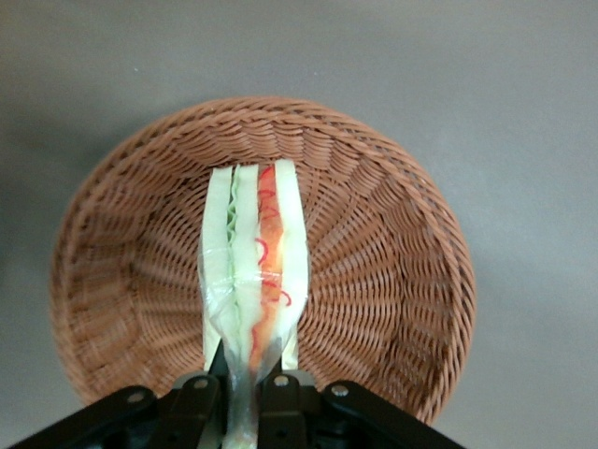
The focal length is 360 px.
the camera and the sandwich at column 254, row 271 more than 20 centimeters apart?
no
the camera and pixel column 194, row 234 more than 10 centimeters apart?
yes
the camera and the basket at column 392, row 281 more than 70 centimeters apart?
no
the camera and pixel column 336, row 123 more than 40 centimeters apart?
no
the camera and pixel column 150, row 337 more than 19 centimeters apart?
yes
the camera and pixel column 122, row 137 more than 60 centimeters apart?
no
